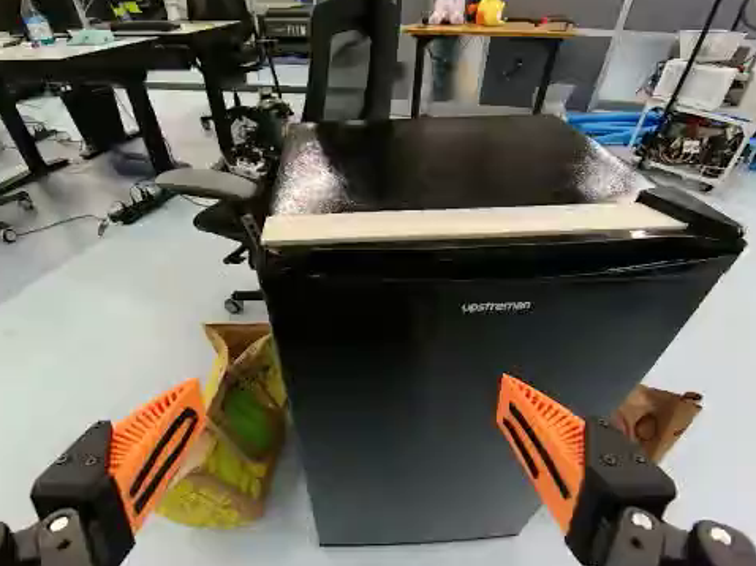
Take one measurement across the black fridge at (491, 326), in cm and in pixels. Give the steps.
Real span ≈ 44.7 cm
Endpoints: (276, 337), (688, 317)
Apparent span = √((688 - 276)² + (337 - 317)²) = 412 px
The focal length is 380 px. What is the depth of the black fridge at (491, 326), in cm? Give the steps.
Depth = focal length × real span / apparent span = 380 × 44.7 / 412 = 41.2 cm
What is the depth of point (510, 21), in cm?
253.0
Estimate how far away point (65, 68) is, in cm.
125.6
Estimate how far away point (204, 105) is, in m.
3.719
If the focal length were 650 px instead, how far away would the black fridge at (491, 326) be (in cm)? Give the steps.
Depth = focal length × real span / apparent span = 650 × 44.7 / 412 = 70.5 cm
